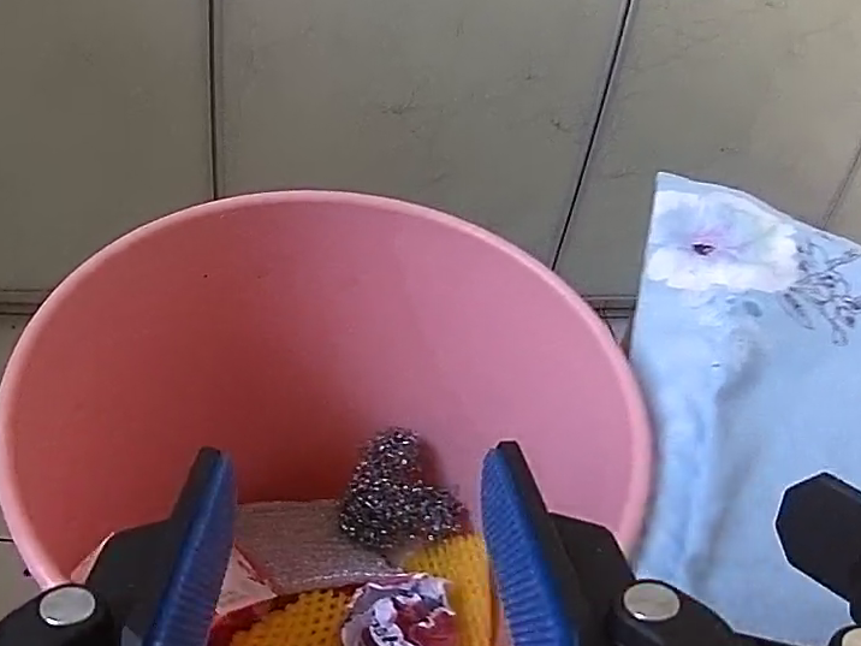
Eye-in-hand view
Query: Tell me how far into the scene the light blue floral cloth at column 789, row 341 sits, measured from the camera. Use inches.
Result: 11.8 inches from the camera.
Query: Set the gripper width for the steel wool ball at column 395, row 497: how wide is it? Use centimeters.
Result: Looks like 5.9 centimeters.
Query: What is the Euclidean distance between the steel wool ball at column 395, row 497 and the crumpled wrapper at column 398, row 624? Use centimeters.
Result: I get 8.1 centimeters.
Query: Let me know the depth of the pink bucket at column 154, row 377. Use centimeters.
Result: 31.9 centimeters or so.
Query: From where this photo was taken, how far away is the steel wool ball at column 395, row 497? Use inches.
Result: 15.0 inches from the camera.
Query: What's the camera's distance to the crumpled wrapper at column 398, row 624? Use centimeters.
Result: It's 31.3 centimeters away.
